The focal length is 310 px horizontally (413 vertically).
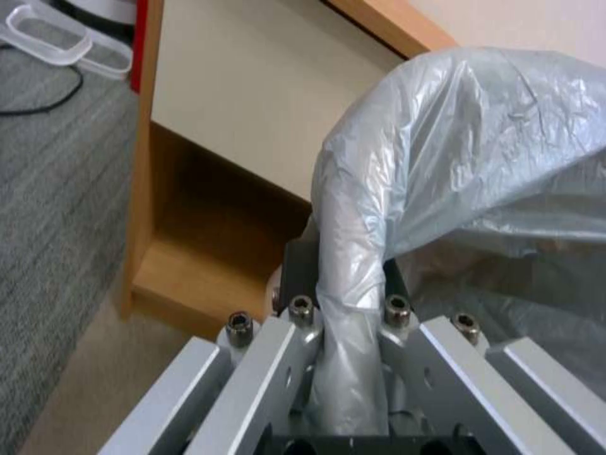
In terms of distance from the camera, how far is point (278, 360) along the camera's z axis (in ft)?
0.253

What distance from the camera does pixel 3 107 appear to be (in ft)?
1.923

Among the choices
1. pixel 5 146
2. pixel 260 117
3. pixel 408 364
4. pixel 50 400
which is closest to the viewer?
pixel 408 364

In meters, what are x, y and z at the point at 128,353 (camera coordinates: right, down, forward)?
(-0.256, 0.137, 0.445)

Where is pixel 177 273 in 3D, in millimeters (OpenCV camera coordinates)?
(-193, 52, 469)

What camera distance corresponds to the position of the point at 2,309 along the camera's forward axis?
1.333ft

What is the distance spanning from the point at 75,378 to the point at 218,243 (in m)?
0.241

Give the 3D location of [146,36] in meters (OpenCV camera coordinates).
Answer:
(-0.140, -0.127, 0.271)

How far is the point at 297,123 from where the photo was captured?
30.4 centimetres

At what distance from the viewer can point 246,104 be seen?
297 millimetres

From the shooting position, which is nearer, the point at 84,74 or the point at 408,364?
the point at 408,364

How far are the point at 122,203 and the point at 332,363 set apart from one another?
0.617 m

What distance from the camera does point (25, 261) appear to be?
452 millimetres

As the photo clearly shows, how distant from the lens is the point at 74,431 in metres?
0.372

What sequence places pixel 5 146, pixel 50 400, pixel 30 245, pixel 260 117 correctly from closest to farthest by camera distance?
pixel 260 117
pixel 50 400
pixel 30 245
pixel 5 146

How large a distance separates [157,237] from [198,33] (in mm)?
297

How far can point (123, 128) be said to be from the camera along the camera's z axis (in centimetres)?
71.0

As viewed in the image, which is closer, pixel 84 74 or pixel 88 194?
pixel 88 194

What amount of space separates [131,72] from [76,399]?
671 mm

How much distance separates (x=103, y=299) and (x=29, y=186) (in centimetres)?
21.6

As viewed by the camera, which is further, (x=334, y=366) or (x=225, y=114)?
(x=225, y=114)

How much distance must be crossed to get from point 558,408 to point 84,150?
76.4cm

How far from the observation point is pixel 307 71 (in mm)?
278
